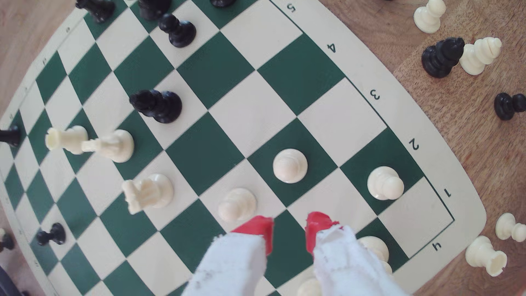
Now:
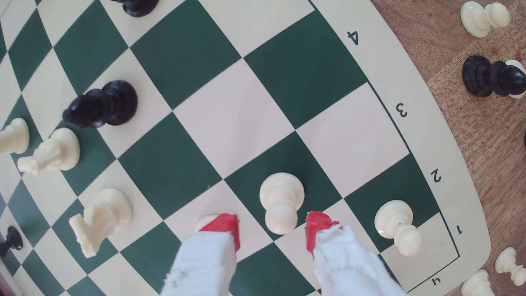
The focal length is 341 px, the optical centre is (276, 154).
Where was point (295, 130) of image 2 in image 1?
[296, 116]
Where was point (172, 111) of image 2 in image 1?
[207, 111]
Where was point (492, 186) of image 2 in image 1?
[472, 153]
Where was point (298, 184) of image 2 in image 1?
[302, 157]
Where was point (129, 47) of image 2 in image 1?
[175, 68]
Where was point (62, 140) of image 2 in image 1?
[120, 136]
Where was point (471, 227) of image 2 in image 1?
[459, 191]
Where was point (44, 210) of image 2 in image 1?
[94, 201]
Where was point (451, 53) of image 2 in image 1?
[409, 48]
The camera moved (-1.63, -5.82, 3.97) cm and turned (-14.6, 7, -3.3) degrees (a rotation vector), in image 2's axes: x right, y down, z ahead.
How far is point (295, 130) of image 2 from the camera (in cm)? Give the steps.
Same point in image 1: (296, 116)
Lens distortion: small
Without the rotation = (296, 116) rotated by (14.6, -7, 3.3) degrees = (259, 23)
Disparity in y = 23 − 130 = -107 px
Pixels from centre = 23 − 154 = -131 px
Depth = (focal length × move down − pixels from centre × move ahead) / disparity = (341 × (-5.82) − (-131) × 3.97) / (-107) = (-1984.62 − (-520.07)) / (-107) = -1464.55 / (-107) = 13.7 cm
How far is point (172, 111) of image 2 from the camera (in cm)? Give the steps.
Same point in image 1: (207, 111)
Lens distortion: too large to triangulate
Depth ≈ 13.7 cm
